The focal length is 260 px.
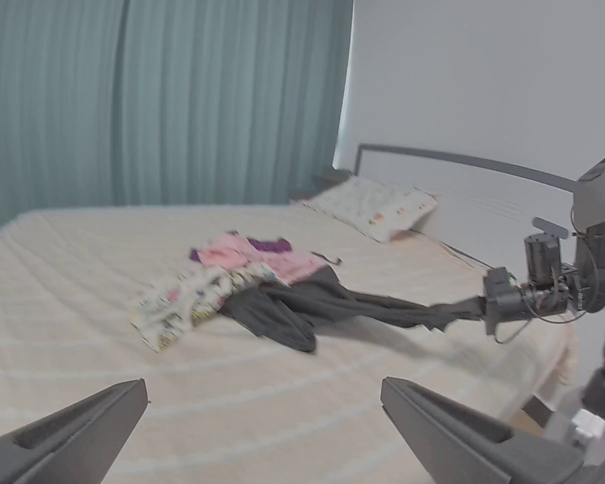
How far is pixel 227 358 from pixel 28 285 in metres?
0.533

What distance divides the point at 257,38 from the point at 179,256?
1607 mm

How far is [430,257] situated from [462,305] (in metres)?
0.741

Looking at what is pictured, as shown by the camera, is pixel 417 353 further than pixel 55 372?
Yes

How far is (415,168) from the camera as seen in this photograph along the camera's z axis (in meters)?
1.337

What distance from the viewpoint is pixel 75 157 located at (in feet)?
3.785

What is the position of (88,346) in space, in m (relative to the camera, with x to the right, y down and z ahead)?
(-0.353, 0.173, 0.315)

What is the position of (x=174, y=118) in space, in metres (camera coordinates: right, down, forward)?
(-0.780, -0.795, 1.401)

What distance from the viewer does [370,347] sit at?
47.6 cm

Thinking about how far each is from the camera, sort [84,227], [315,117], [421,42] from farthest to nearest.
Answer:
[315,117], [421,42], [84,227]

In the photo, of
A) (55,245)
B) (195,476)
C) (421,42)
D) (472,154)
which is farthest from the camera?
(421,42)

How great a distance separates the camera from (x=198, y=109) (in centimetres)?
145.3

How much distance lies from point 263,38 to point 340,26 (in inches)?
25.58

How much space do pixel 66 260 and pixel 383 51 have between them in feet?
6.606

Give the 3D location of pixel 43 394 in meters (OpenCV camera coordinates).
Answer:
(-0.354, 0.212, 0.207)

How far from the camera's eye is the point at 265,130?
1712 millimetres

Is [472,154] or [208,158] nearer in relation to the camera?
[472,154]

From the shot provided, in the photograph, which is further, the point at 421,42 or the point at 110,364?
the point at 421,42

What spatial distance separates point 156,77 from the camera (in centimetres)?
125.4

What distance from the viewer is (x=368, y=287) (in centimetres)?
72.0

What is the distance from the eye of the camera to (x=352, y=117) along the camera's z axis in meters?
1.809

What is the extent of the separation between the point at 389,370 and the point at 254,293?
11.93 inches

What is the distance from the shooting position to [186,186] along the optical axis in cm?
159.2
